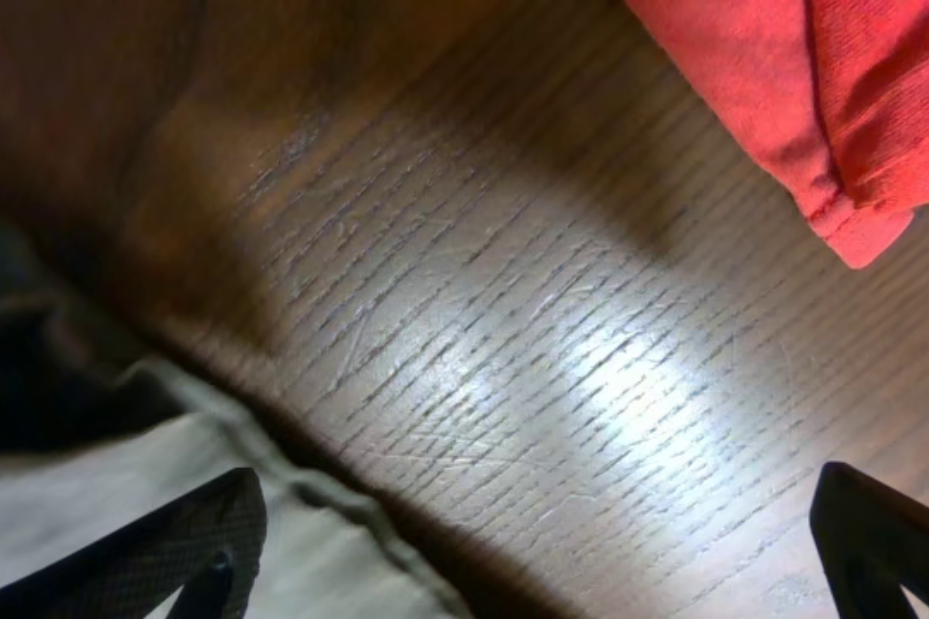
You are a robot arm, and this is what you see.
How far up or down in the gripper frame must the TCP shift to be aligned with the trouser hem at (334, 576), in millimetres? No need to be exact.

Down by 53 mm

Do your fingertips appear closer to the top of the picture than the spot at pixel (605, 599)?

Yes

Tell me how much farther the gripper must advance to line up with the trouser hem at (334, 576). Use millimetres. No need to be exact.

About 30 mm

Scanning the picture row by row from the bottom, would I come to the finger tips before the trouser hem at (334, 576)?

No

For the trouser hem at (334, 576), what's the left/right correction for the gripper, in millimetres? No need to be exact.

Left by 52 mm

